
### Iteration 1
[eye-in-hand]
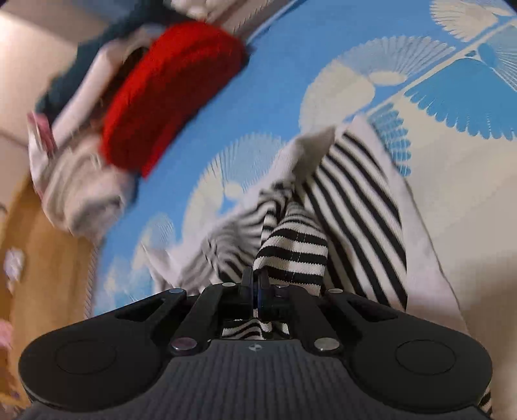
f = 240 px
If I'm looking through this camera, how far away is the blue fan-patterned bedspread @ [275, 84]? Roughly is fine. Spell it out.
forty-five centimetres
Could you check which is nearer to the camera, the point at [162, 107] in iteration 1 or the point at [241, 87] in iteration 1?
the point at [241, 87] in iteration 1

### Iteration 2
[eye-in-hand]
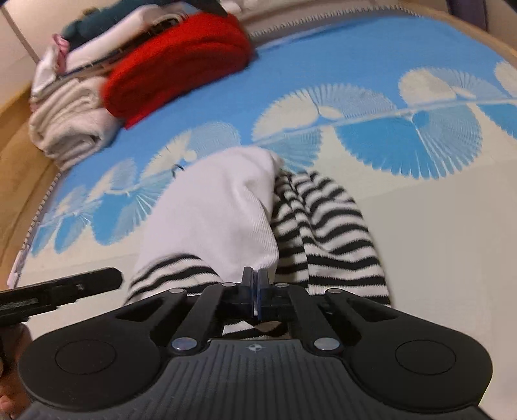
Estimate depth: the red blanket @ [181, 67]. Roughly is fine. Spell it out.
sixty-seven centimetres
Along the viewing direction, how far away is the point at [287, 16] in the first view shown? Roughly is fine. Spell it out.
fifty-six centimetres
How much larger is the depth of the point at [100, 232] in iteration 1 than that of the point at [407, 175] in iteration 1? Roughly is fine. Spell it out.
eighty-six centimetres
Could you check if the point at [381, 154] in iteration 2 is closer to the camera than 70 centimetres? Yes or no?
yes
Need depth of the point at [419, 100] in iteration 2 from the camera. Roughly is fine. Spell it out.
thirty-three centimetres
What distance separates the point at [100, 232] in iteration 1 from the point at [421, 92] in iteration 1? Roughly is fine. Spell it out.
one hundred thirty-five centimetres
